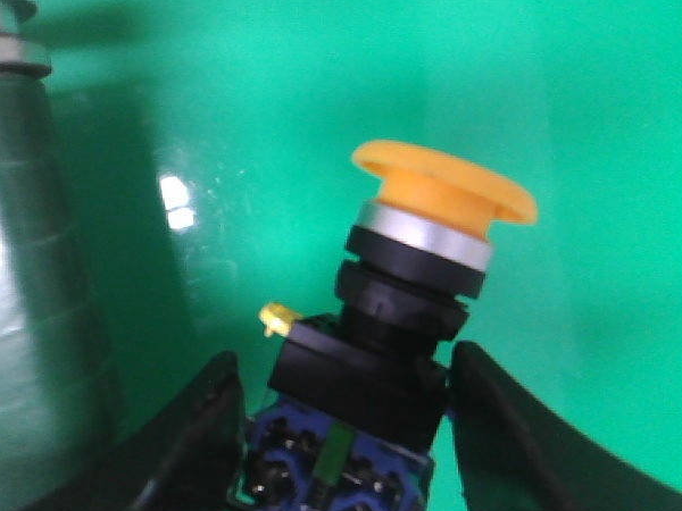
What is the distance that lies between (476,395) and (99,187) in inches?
5.00

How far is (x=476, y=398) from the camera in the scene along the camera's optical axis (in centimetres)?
9.6

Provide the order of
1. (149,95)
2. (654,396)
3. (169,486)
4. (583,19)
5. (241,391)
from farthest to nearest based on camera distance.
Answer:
(654,396) → (583,19) → (149,95) → (241,391) → (169,486)

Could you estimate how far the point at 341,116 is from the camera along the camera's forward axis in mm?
178

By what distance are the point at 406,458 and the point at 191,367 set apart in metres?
0.098

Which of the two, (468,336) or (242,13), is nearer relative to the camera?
(242,13)

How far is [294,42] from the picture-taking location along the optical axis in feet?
0.568

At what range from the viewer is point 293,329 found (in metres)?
0.106

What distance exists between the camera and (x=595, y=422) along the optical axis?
8.20 inches

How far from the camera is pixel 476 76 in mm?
184

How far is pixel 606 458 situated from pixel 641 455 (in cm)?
16.6

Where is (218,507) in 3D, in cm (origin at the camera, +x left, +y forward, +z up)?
(2.0, 9.5, -4.2)

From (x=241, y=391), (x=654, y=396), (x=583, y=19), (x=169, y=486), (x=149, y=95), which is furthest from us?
(x=654, y=396)

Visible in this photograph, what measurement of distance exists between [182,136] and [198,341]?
0.064 meters

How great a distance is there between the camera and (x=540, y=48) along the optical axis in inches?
7.34

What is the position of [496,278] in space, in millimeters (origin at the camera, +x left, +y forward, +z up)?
(-54, 194, -8)

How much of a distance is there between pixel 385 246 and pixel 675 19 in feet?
0.526

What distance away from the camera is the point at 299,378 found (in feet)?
0.341

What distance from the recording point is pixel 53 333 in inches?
4.33

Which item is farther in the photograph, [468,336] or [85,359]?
[468,336]

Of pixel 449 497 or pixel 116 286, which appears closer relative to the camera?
pixel 116 286

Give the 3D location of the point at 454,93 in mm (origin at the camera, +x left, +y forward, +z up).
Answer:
(-37, 184, 53)

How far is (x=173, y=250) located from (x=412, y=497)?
0.107 metres
